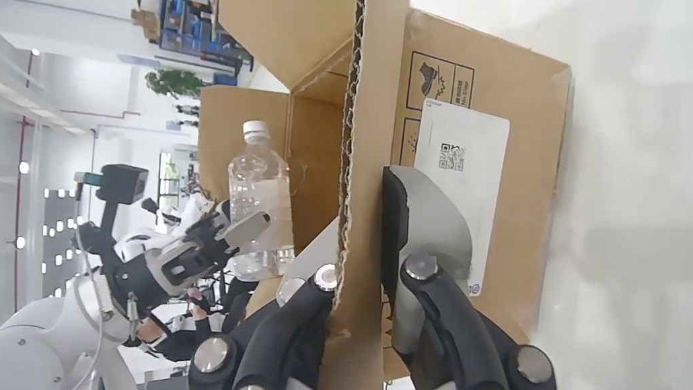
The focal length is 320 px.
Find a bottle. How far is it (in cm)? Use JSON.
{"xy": [257, 174], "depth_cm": 35.0}
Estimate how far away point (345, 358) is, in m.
0.096
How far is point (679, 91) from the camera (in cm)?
18.7
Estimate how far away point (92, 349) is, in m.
0.278
